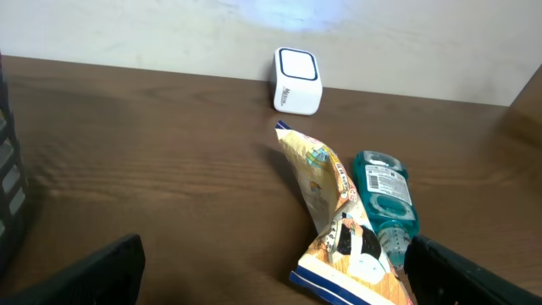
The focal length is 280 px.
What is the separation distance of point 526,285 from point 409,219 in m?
0.156

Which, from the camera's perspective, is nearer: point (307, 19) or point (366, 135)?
point (366, 135)

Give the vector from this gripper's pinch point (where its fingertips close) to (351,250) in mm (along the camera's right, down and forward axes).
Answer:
(60, 40, 112)

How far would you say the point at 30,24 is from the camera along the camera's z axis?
0.461 metres

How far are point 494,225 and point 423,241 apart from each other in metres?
0.409

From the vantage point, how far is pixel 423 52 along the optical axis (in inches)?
26.80

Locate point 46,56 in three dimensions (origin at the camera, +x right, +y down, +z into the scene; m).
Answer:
(-0.411, -0.176, 0.493)

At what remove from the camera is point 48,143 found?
0.330m

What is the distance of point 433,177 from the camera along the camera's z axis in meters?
0.452

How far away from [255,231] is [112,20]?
45.8 cm

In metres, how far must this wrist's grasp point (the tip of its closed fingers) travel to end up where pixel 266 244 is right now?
0.197

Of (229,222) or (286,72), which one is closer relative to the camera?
(229,222)

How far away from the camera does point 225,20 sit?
20.84 inches

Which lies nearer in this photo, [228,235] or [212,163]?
[228,235]

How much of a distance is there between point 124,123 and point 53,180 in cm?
12.7

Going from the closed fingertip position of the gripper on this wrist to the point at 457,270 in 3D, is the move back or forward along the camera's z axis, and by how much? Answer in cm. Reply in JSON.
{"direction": "back", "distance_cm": 2.8}

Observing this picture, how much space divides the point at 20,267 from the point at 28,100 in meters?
0.282

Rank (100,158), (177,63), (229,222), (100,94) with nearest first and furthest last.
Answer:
(229,222), (100,158), (100,94), (177,63)

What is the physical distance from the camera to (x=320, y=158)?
287 millimetres

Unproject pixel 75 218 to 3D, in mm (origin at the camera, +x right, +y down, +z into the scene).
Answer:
(-189, 62, 261)

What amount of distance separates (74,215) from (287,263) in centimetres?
21.1

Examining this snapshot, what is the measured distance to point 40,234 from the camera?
24.1 cm

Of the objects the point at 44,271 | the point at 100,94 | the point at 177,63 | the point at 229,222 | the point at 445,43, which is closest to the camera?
the point at 44,271

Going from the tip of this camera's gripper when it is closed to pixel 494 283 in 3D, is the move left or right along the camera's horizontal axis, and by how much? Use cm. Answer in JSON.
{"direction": "right", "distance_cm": 5.0}

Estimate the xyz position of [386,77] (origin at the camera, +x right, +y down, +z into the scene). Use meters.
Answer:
(0.290, -0.193, 0.698)

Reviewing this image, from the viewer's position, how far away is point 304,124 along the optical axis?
19.78 inches

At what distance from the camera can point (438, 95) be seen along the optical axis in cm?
77.7
